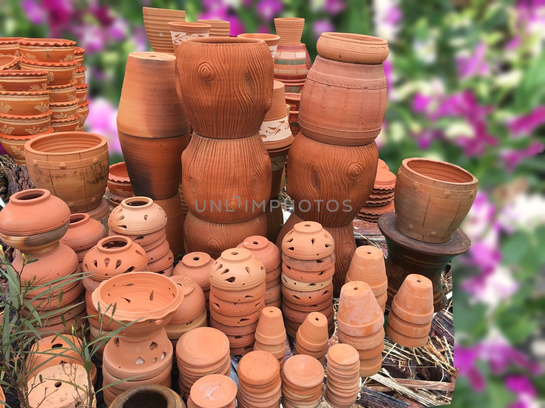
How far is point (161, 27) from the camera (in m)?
2.799
